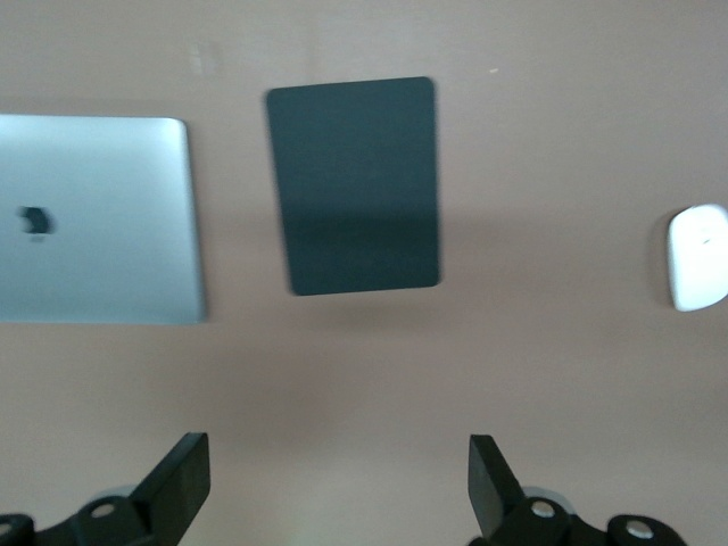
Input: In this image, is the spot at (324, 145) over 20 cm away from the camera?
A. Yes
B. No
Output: A. Yes
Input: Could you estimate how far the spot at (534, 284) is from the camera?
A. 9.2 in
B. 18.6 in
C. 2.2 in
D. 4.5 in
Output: B. 18.6 in
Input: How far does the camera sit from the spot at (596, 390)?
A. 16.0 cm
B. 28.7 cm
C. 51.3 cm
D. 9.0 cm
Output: C. 51.3 cm
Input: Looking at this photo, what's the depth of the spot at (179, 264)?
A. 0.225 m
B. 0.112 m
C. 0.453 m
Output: C. 0.453 m
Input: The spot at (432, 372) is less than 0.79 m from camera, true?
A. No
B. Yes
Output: B. Yes
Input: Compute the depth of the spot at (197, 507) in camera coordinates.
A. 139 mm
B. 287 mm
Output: A. 139 mm
